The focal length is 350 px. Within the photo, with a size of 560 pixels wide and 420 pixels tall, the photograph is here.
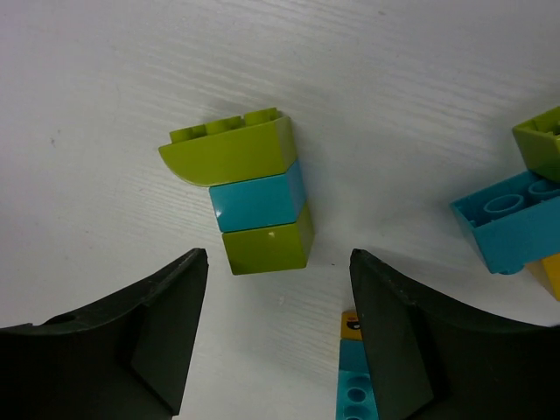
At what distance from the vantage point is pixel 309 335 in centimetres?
18.2

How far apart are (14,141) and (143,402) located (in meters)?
0.17

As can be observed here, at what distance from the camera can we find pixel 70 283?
0.20 m

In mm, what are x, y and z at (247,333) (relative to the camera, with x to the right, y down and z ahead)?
(-16, 69, 190)

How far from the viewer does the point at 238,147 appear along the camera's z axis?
123mm

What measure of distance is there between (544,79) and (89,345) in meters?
0.16

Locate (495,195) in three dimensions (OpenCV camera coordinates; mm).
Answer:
(87, -5, 135)

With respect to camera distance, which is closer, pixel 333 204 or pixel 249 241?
pixel 249 241

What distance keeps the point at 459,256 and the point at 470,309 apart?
78 millimetres

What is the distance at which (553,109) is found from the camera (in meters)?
0.12

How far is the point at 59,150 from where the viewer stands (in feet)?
0.58

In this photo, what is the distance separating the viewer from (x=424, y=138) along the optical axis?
0.14 metres

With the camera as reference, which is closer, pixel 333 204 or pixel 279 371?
pixel 333 204

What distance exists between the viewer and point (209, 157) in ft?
0.41

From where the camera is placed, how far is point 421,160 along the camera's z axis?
0.466 feet

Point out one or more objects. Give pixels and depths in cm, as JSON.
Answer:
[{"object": "cyan brick", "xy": [507, 220], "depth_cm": 11.3}]

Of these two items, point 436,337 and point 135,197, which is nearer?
point 436,337

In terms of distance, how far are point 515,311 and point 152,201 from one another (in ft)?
0.59
